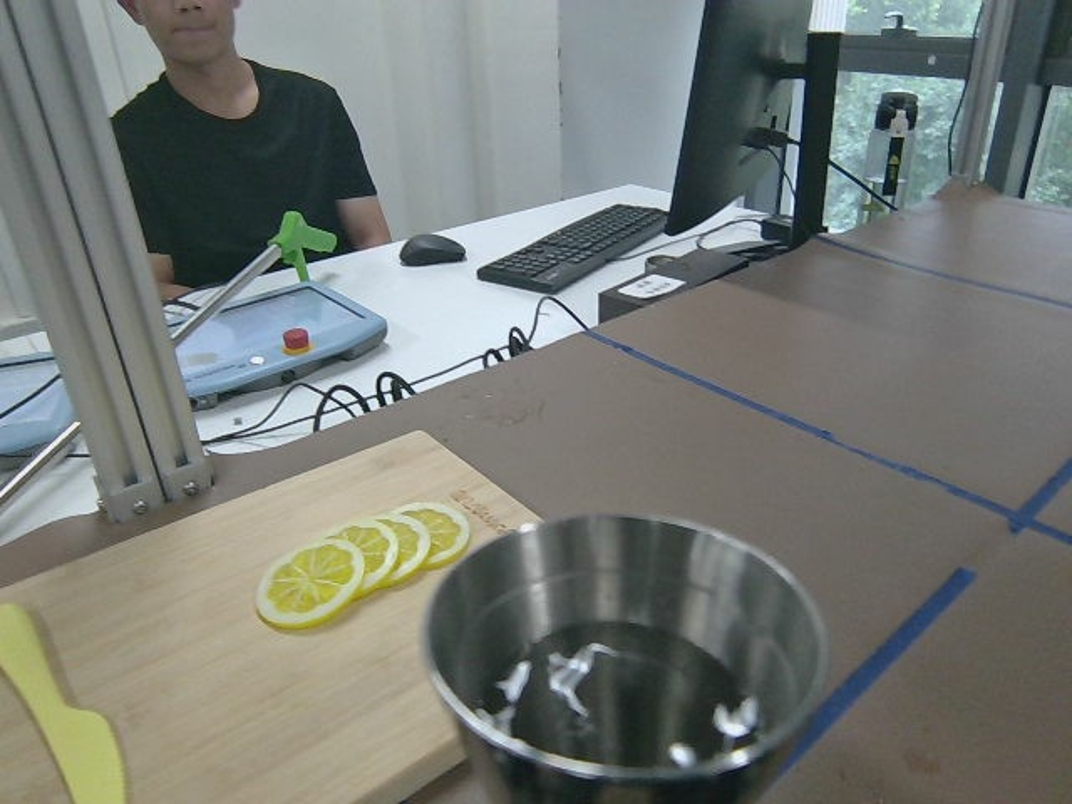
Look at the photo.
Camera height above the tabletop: 30.2cm
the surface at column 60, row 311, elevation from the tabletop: 14.3cm
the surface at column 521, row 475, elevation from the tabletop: 0.0cm
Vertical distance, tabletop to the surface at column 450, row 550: 2.0cm
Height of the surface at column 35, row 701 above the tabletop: 2.0cm
